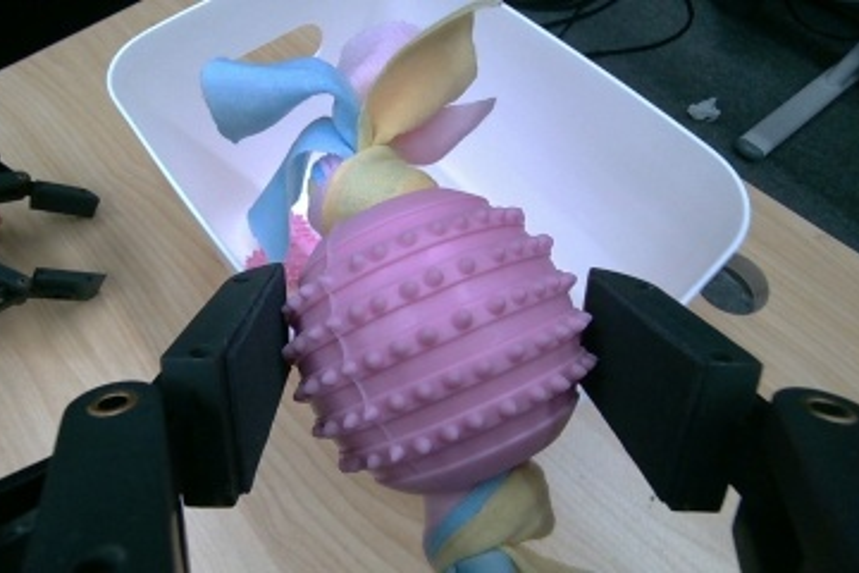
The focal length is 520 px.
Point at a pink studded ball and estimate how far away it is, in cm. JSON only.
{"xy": [437, 352], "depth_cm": 7.9}
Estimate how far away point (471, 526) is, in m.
0.084
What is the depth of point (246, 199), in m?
0.368
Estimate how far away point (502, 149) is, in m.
0.317
